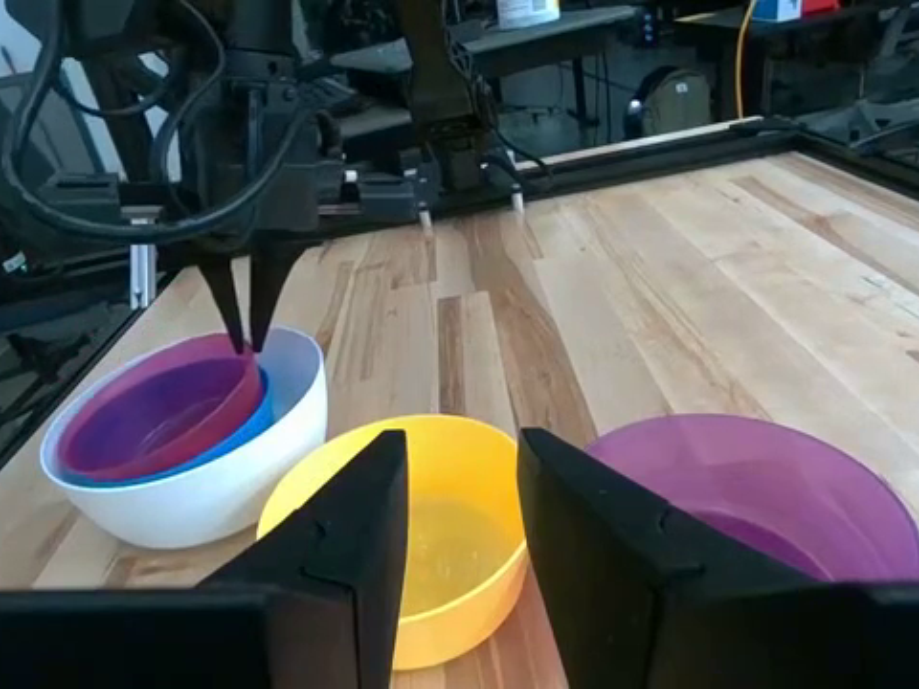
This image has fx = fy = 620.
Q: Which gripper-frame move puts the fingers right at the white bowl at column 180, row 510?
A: 121 millimetres to the left, 122 millimetres down, 155 millimetres forward
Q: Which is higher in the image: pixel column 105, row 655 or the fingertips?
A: the fingertips
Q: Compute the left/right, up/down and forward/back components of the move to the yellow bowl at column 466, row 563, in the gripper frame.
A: 14 millimetres to the right, 130 millimetres down, 127 millimetres forward
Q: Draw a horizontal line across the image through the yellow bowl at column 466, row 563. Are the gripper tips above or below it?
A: above
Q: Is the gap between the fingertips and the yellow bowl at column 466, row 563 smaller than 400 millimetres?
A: yep
